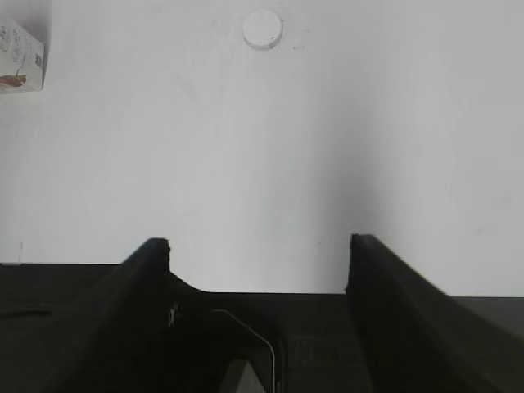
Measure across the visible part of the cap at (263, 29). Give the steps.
Real size: about 4.0 cm
Opposite edges: (242, 29), (282, 29)
Apparent size = 282 - 242 = 40 px
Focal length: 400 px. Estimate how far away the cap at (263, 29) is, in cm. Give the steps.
Distance = focal length * real size / apparent size = 400 * 4.0 / 40 = 40.0 cm
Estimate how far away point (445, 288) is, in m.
0.348
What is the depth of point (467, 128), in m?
0.365
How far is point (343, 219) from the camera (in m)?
0.364
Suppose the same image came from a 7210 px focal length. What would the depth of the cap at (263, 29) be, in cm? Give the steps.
Distance = focal length * real size / apparent size = 7210 * 4.0 / 40 = 721.0 cm
